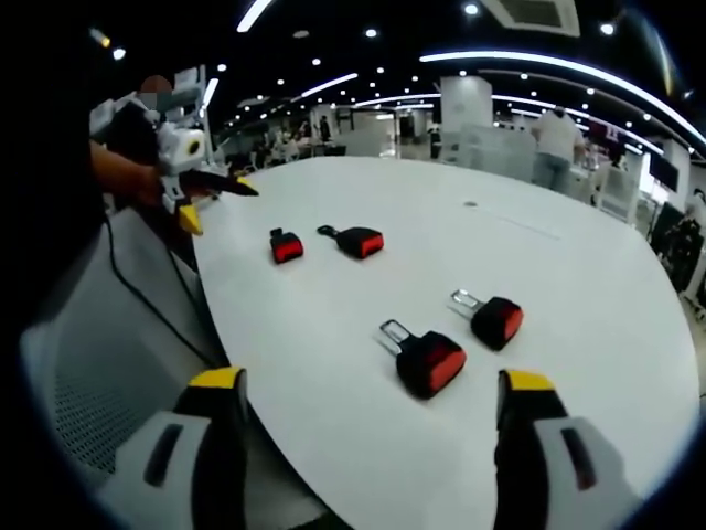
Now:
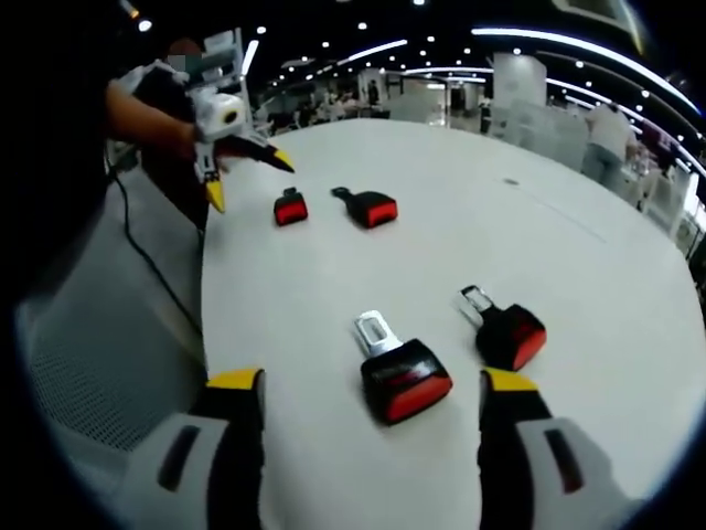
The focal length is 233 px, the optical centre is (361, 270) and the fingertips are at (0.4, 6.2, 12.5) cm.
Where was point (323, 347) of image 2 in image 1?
[355, 353]
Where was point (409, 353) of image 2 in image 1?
[432, 340]
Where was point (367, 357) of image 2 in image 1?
[396, 352]
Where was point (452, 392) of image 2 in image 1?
[467, 362]
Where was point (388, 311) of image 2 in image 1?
[400, 317]
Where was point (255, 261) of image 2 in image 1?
[266, 295]
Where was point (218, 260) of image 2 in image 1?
[226, 297]
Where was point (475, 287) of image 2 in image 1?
[461, 290]
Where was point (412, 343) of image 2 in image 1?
[430, 334]
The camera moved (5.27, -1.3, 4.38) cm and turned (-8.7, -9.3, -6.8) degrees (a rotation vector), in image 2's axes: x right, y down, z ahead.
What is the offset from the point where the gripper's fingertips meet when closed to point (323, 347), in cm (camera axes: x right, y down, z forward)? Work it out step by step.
Same point in image 1: (355, 353)
Lens distortion: small
Without the rotation = (355, 353) rotated by (8.7, 9.3, 6.8) degrees = (385, 316)
Parallax in x = 385 - 323 = 62 px
Pixels from centre = 385 - 361 = 24 px
Depth = (focal length * move right - pixels from centre * move ahead) / parallax = (233 * 5.27 - 24 * 4.38) / 62 = (1227.91 - 105.12) / 62 = 1122.79 / 62 = 18.1 cm
Right of the camera: about -3.1 cm
Down from the camera: about 6.2 cm
From the fingertips = (right, down, depth) - fingertips = (-3.1, 6.2, 18.1) - (0.4, 6.2, 12.5) = (-3.5, 0.0, 5.6) cm
Between the fingers? no
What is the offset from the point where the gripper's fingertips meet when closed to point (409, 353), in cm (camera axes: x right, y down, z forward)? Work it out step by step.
Same point in image 1: (432, 340)
Lens distortion: small
Without the rotation = (432, 340) rotated by (8.7, 9.3, 6.8) degrees = (465, 316)
Parallax in x = 465 - 409 = 56 px
Pixels from centre = 465 - 361 = 104 px
Depth = (focal length * move right - pixels from centre * move ahead) / parallax = (233 * 5.27 - 104 * 4.38) / 56 = (1227.91 - 455.52) / 56 = 772.39 / 56 = 13.8 cm
Right of the camera: about 3.0 cm
Down from the camera: about 5.2 cm
From the fingertips = (right, down, depth) - fingertips = (3.0, 5.2, 13.8) - (0.4, 6.2, 12.5) = (2.6, -1.0, 1.3) cm
Between the fingers? maybe
